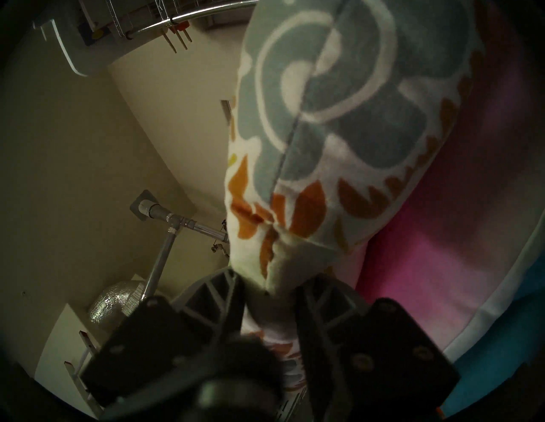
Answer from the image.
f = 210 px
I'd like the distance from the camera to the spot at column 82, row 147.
143 cm
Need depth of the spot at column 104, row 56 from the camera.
55 cm
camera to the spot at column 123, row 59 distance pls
126 cm
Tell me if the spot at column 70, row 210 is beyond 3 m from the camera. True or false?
false
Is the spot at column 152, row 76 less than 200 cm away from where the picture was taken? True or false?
true
